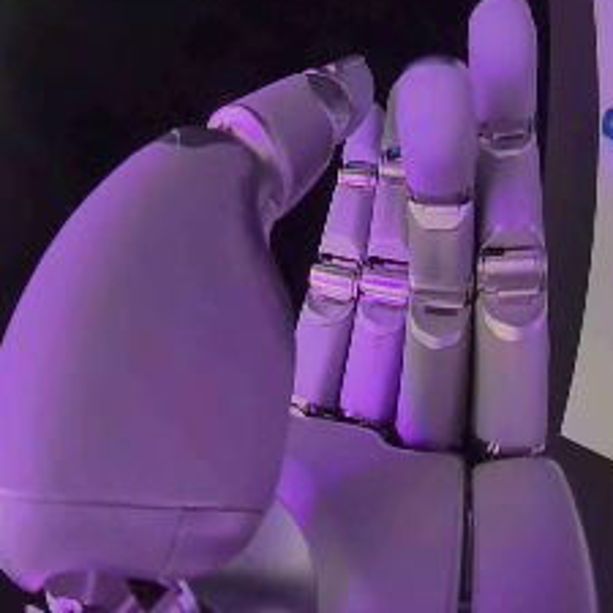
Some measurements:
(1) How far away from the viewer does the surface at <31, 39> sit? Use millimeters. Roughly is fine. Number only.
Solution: 676
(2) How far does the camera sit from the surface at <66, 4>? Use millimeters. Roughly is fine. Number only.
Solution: 669
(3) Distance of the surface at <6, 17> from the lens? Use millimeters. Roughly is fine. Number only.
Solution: 688
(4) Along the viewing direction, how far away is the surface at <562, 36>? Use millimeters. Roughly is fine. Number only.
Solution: 279
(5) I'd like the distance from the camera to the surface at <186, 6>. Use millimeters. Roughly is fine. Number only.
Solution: 639
